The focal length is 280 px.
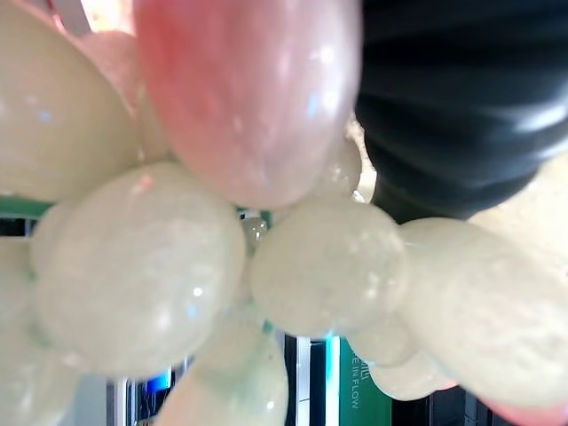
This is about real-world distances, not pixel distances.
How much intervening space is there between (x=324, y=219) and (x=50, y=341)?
0.200ft

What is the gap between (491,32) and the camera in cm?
4.0

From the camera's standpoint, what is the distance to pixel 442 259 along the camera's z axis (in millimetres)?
62

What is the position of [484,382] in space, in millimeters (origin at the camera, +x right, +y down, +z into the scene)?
(41, 33, 60)

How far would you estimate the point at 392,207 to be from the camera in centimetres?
7.5

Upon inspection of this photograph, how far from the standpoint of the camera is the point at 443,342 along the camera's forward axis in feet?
0.202

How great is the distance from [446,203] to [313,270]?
3.4 centimetres

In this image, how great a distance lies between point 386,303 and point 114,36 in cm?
8.4

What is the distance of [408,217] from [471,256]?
1.8cm

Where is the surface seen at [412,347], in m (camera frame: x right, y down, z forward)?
(0.032, 0.031, 0.073)

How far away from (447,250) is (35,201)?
0.087m

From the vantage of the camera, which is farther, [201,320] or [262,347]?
[262,347]

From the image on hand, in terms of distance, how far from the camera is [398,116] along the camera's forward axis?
54 mm

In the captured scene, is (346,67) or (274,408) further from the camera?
(274,408)

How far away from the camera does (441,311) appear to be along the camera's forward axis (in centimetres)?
6.1

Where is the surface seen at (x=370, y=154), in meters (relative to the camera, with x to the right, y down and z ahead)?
(0.019, -0.018, 0.067)

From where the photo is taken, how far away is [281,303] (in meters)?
0.067

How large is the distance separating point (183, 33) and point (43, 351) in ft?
0.215

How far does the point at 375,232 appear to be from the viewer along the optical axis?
0.062 metres

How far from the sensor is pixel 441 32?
0.042m
